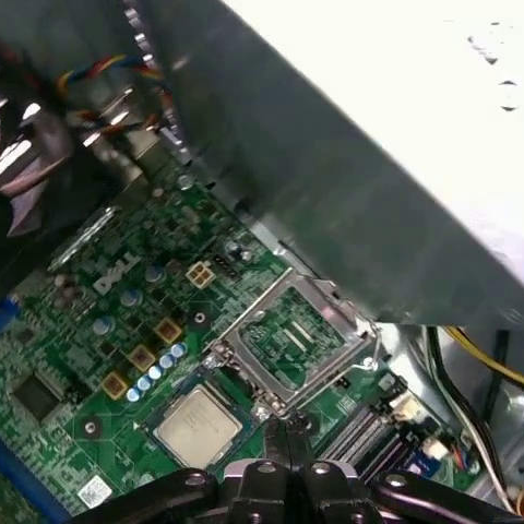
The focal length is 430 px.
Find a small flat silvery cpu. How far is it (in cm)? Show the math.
Location: (197, 423)
Edges: (172, 454), (224, 405)
Apparent span = √((224 − 172)² + (454 − 405)²) = 71 px
True span ≈ 3.4 cm
Depth = focal length × true span / apparent span = 430 × 3.4 / 71 = 20.6 cm
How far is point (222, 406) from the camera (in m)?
0.210
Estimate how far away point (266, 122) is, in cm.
12.1
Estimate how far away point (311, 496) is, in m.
0.093
